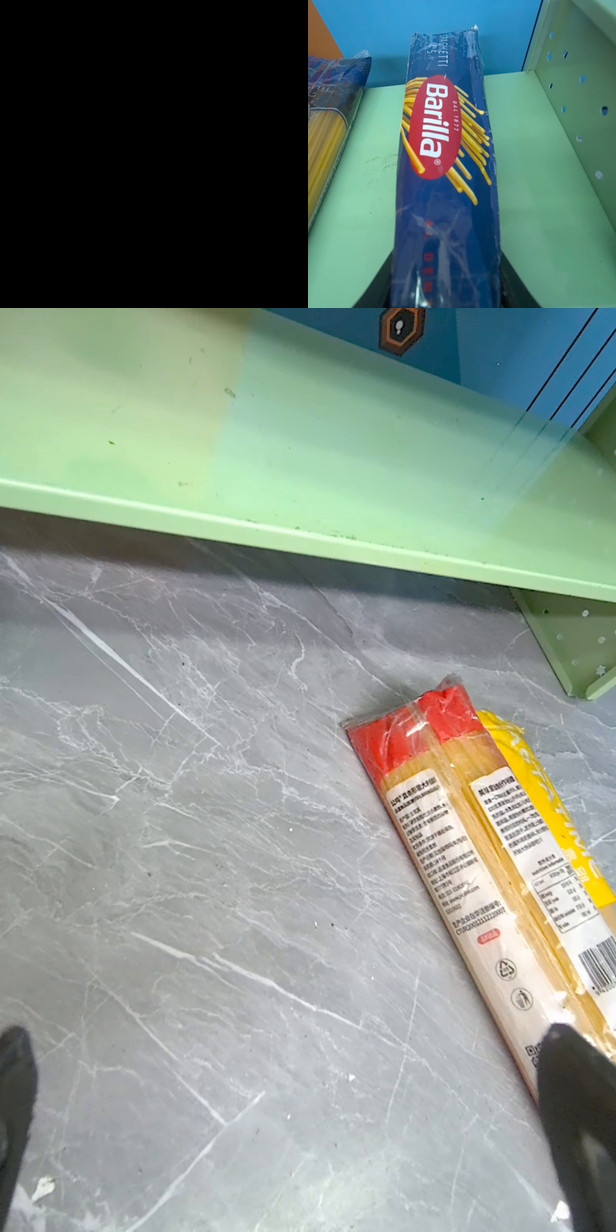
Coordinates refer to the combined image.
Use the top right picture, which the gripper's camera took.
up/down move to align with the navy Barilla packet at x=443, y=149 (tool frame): 0.051 metres up
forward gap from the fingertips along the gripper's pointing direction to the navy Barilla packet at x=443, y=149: 0.011 metres
